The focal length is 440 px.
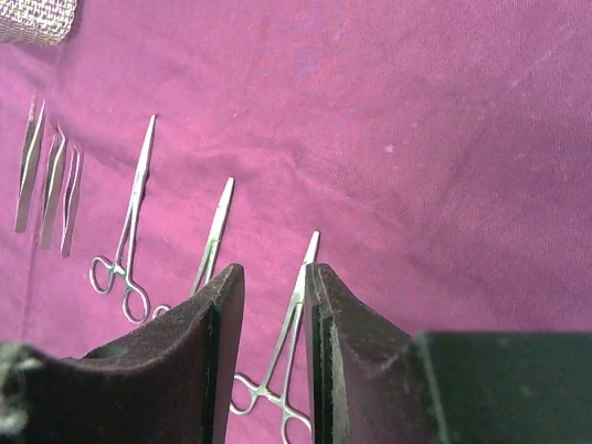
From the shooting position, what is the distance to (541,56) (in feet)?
0.572

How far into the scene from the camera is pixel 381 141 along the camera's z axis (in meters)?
0.214

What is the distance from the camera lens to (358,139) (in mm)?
220

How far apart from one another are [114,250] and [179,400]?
30.3 centimetres

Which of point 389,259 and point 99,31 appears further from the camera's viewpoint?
point 99,31

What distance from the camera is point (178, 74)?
28.0 centimetres

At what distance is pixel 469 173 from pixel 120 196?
24.7 cm

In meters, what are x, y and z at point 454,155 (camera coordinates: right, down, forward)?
(0.072, -0.030, 0.197)

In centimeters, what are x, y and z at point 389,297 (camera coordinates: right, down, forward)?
(4.8, 3.9, 22.2)

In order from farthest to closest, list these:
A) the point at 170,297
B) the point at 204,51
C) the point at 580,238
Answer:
the point at 170,297, the point at 204,51, the point at 580,238

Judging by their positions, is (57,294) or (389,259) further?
(57,294)

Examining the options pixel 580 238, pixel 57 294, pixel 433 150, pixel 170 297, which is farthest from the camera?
pixel 57 294

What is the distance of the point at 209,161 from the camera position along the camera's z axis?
0.897ft

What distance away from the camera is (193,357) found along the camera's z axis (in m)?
0.075

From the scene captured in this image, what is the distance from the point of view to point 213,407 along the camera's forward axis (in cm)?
8.8

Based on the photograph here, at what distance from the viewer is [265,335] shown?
0.881ft

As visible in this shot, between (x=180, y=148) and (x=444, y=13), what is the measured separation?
0.575 feet

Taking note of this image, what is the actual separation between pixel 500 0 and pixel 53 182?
0.350m

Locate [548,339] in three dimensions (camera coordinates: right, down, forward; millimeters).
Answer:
(20, 9, 34)

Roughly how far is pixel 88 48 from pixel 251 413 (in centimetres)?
28.8

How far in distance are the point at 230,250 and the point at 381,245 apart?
10.1 centimetres

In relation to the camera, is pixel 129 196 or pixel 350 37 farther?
pixel 129 196

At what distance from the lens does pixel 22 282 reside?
42.0cm
